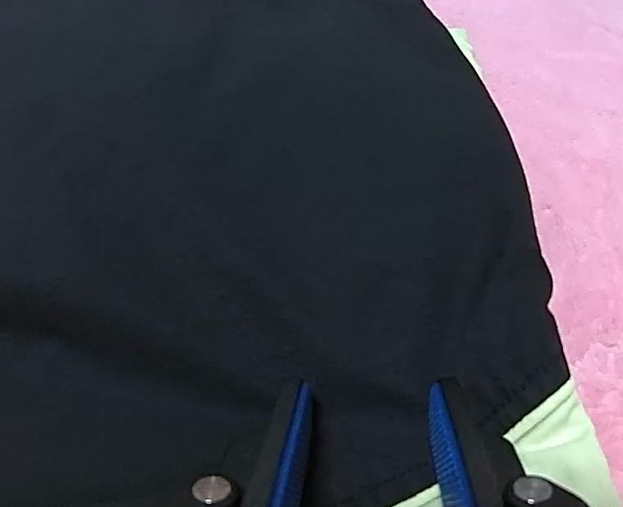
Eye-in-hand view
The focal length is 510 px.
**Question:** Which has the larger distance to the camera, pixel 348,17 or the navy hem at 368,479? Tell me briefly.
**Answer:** Pixel 348,17, I'd say.

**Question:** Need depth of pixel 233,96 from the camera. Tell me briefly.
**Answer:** 17.3 cm from the camera.

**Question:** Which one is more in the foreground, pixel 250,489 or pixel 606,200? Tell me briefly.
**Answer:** pixel 250,489

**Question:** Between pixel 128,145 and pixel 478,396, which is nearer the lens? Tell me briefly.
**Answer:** Should be pixel 478,396.

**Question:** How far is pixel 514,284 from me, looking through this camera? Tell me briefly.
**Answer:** I'd say 13.8 cm.

